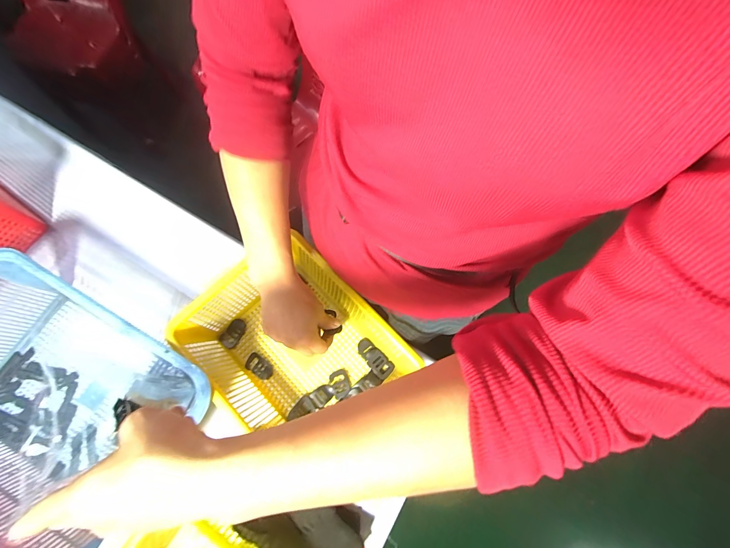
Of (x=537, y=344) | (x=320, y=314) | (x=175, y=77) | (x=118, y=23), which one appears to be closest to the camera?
(x=537, y=344)

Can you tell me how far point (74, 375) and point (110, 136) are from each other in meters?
1.214

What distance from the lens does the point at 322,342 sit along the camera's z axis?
0.391 metres

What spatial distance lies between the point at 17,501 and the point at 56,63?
1.371 metres

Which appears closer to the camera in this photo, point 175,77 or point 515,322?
point 515,322

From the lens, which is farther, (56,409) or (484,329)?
(56,409)

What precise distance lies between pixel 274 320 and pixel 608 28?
1.137ft

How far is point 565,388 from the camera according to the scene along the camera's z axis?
0.141 meters

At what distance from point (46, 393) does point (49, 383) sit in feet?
0.044

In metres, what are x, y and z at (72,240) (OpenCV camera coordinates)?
(-0.464, -0.053, 0.499)

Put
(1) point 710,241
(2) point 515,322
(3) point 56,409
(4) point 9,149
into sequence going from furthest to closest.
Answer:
(4) point 9,149
(3) point 56,409
(2) point 515,322
(1) point 710,241

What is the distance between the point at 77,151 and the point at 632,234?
76.9 cm

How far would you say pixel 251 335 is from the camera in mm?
469

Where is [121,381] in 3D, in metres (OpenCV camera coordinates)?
(-0.346, 0.153, 0.447)

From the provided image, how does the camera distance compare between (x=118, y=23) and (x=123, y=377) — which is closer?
(x=123, y=377)

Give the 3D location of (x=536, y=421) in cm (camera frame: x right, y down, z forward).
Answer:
(7.5, 6.5, 13.8)

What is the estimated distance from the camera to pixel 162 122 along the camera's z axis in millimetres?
1435

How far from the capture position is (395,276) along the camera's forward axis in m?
0.321

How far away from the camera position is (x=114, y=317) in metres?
0.374

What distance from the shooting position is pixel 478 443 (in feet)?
0.469

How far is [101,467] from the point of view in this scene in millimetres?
177

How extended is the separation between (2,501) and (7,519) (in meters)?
0.025

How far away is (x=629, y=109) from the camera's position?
0.386 feet
